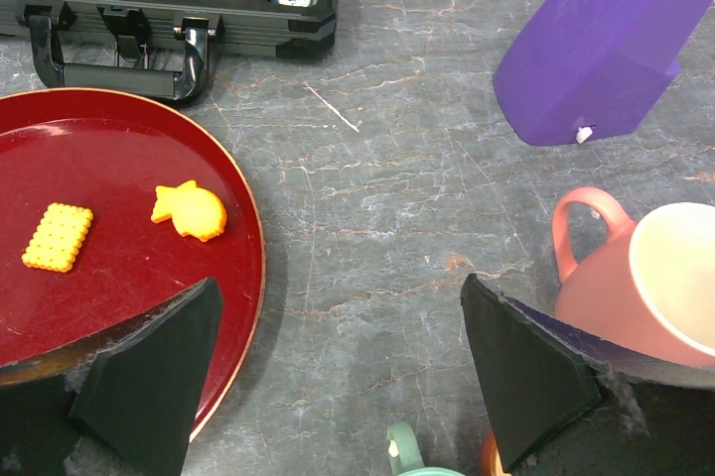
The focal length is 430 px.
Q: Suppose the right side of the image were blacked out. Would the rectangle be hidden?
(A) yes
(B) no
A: B
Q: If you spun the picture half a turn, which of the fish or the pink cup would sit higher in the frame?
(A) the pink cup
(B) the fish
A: A
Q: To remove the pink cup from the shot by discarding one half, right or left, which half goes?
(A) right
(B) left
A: A
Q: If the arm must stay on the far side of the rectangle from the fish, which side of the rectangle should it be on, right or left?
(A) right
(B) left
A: B
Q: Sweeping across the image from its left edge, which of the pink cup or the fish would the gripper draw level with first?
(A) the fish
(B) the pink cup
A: A
